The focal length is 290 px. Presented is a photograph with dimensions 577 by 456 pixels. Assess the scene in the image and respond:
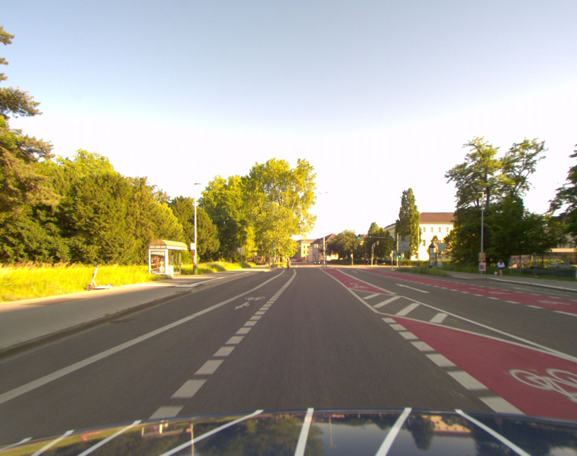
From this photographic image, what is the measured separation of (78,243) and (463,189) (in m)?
55.4

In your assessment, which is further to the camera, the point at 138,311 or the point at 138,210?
the point at 138,210

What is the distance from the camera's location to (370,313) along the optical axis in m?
8.07

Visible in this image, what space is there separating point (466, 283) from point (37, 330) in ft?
75.5

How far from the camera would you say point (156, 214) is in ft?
178

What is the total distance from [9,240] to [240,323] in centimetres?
5133

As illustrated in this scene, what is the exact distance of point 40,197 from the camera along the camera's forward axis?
34081mm

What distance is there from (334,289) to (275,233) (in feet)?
163

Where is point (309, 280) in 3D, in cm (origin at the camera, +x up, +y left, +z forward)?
(-379, -157, 2016)

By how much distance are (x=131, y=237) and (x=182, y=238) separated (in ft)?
33.3

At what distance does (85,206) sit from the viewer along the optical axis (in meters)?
45.0

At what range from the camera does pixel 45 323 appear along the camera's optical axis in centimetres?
776

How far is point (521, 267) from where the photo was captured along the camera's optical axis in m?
26.8

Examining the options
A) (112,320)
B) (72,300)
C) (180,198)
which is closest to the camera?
(112,320)

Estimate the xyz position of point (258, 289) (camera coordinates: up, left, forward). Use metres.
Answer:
(-3.40, 1.58, 15.56)

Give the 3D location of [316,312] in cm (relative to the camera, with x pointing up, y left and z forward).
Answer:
(-260, -89, 859)

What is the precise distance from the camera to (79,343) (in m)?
6.33

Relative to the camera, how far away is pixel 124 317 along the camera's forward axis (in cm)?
871

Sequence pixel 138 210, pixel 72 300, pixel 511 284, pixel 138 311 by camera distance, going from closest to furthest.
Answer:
1. pixel 138 311
2. pixel 72 300
3. pixel 511 284
4. pixel 138 210

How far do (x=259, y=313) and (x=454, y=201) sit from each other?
1609 inches

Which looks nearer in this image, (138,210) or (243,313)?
(243,313)

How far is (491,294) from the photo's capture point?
12.3 metres

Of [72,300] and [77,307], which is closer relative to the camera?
[77,307]
